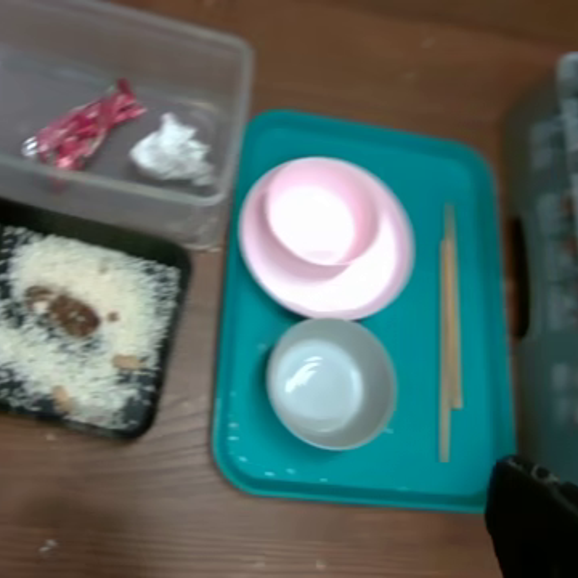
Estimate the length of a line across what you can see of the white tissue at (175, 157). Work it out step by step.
Real span ≈ 7.0 cm
Opposite edges: (151, 135), (203, 183)
Apparent span = √((203 − 151)² + (183 − 135)²) = 71 px
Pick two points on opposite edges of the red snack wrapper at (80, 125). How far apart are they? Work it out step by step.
Real span ≈ 4.6 cm
Opposite edges: (70, 111), (97, 150)
Apparent span = √((97 − 70)² + (150 − 111)²) = 47 px
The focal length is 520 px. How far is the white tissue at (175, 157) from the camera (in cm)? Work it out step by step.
Distance = focal length × real span ÷ apparent span = 520 × 7.0 ÷ 71 = 51.3 cm
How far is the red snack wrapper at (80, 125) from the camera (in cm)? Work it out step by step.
Distance = focal length × real span ÷ apparent span = 520 × 4.6 ÷ 47 = 50.9 cm
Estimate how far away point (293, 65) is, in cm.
63.8
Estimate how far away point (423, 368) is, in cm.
54.3
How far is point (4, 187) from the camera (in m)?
0.463
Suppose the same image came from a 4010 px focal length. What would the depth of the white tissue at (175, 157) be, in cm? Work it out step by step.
Distance = focal length × real span ÷ apparent span = 4010 × 7.0 ÷ 71 = 395.4 cm
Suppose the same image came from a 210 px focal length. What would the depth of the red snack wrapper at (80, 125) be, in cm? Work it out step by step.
Distance = focal length × real span ÷ apparent span = 210 × 4.6 ÷ 47 = 20.6 cm
